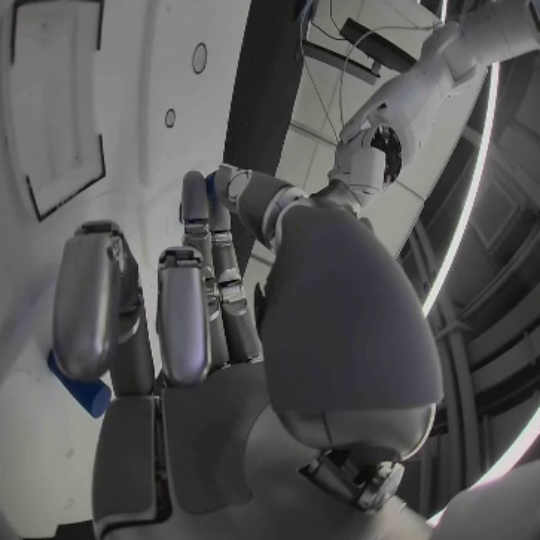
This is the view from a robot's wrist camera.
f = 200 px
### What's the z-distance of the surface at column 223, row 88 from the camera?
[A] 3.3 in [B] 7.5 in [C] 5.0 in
B

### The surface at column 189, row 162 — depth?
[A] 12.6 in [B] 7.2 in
B

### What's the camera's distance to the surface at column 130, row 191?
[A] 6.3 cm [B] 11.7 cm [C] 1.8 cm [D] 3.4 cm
B

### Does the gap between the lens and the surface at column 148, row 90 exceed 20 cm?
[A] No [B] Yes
A

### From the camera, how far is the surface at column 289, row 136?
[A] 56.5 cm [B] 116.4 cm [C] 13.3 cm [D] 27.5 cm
B

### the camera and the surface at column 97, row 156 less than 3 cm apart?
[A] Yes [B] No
B

